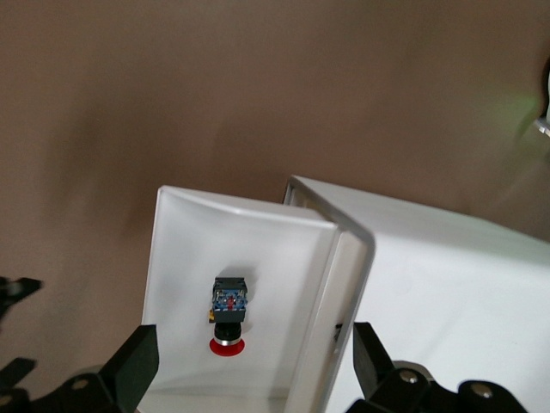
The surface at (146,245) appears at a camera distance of 500 mm.
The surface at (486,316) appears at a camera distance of 279 mm.
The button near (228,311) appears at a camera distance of 346 mm.
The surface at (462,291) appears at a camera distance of 265 mm.
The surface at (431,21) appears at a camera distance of 481 mm.
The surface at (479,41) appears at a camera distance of 503 mm.
